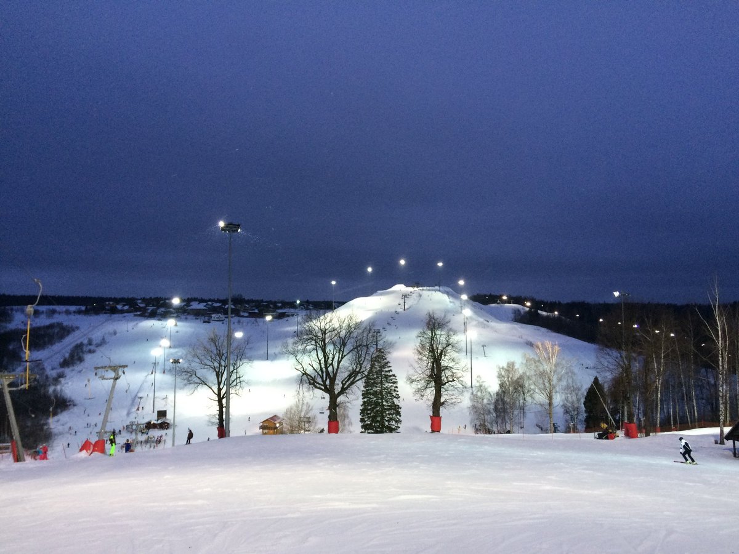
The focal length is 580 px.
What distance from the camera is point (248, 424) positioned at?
2491 inches

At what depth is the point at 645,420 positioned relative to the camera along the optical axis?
3938cm

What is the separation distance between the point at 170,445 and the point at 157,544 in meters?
53.8

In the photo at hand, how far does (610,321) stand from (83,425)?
67.1 metres

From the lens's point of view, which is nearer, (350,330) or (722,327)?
(722,327)

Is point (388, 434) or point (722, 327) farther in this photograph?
point (722, 327)

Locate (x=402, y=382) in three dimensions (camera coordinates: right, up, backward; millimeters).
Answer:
(4433, -14210, -77375)

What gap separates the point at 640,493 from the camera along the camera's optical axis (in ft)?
47.8

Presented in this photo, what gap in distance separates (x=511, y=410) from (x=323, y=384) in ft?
117

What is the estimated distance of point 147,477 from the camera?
1688 cm

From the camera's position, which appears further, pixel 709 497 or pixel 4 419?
pixel 4 419

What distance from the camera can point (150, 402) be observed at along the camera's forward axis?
260 feet

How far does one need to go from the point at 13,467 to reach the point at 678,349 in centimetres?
6130

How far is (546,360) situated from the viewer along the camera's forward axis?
59312 millimetres

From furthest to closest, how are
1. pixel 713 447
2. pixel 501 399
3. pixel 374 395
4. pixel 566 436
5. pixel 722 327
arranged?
pixel 501 399 → pixel 374 395 → pixel 566 436 → pixel 722 327 → pixel 713 447

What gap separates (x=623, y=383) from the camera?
49.8 meters

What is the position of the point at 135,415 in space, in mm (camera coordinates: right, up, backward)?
(-29949, -17749, -73500)

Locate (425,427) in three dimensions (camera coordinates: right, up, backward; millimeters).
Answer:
(6048, -16160, -61719)

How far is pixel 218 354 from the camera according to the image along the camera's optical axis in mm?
53062

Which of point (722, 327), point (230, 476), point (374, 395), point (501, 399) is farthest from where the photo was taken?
point (501, 399)

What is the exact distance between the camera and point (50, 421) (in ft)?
233

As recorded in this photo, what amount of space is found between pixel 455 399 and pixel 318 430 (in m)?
20.2

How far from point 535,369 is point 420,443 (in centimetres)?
5209
